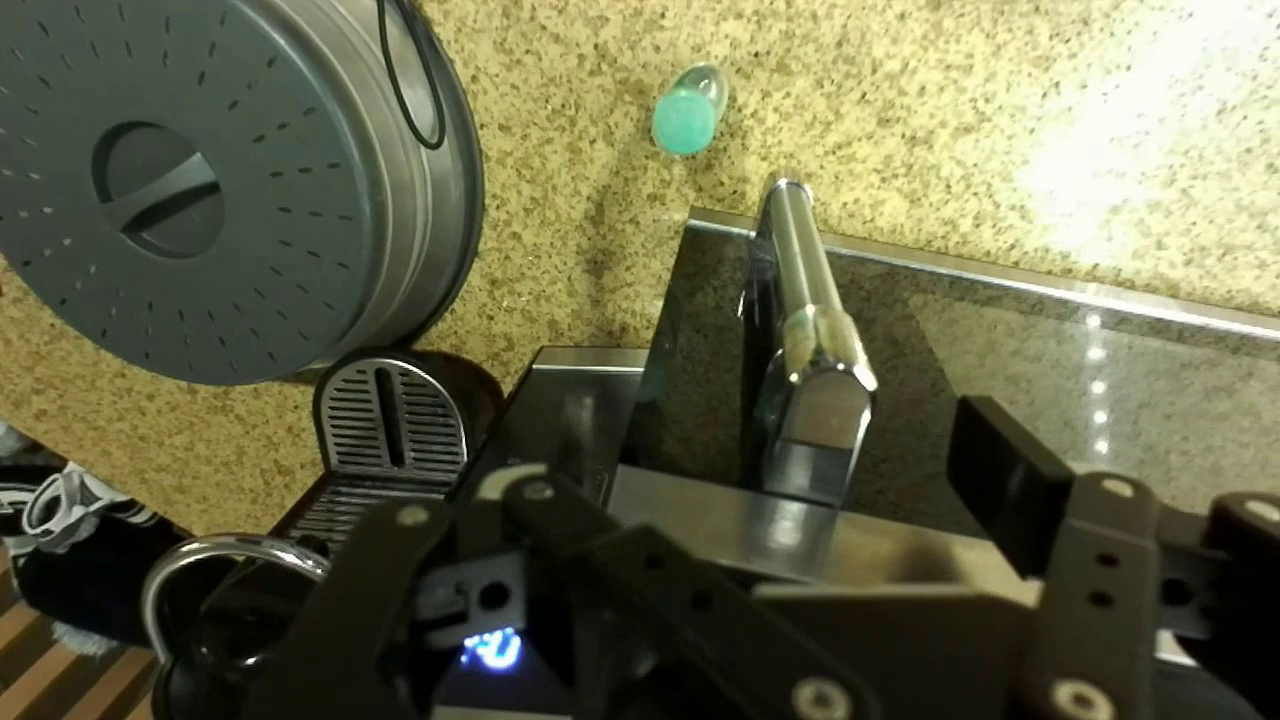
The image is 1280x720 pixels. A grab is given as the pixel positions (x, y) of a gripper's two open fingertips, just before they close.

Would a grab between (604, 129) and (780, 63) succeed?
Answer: Yes

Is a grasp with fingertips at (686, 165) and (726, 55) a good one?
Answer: Yes

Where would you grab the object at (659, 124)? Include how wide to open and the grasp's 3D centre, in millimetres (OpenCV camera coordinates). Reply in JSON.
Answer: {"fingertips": [[609, 89], [780, 112]], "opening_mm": 71, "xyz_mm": [20, -107, 301]}

